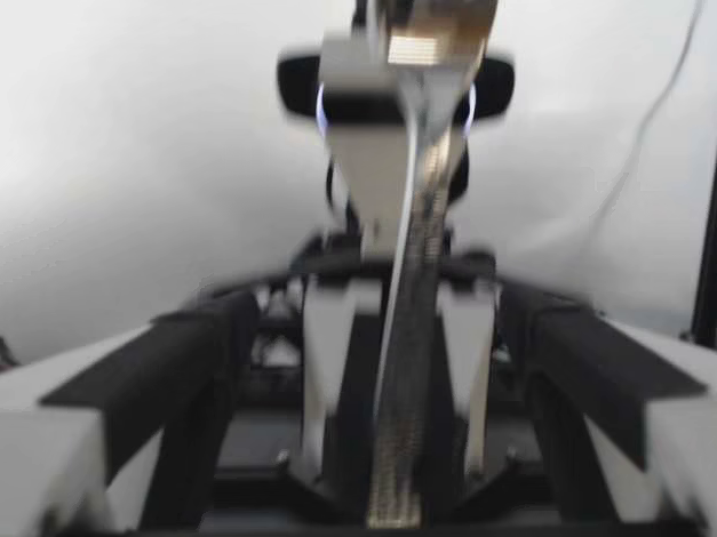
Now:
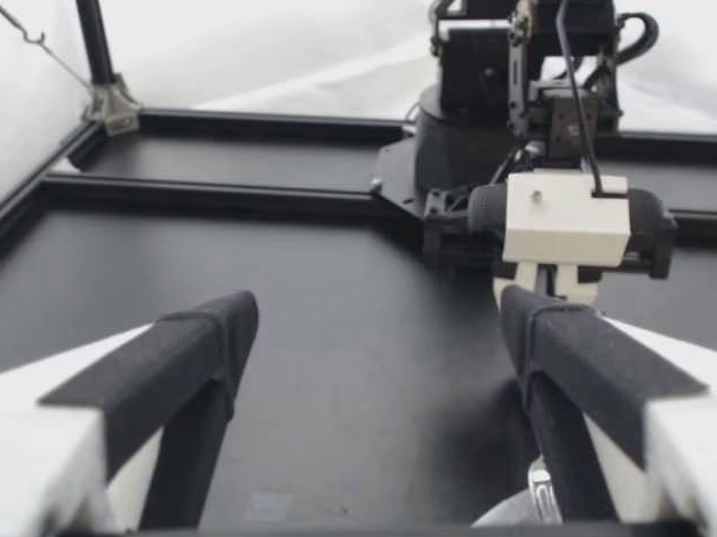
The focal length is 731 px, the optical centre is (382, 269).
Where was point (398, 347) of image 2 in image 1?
out of view
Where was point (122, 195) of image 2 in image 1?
out of view
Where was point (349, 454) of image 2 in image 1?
out of view
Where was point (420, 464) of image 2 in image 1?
out of view
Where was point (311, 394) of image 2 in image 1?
out of view
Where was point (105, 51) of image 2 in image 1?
out of view
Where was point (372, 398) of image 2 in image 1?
out of view
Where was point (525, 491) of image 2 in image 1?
out of view
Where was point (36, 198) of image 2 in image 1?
out of view
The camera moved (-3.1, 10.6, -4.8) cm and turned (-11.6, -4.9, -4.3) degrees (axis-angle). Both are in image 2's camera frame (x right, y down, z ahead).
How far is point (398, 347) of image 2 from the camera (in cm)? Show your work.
Same point in image 1: out of view, so can't triangulate
Estimated depth ≈ 52.0 cm
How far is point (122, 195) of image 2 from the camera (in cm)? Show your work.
Same point in image 1: out of view, so can't triangulate
Estimated depth ≈ 69.6 cm
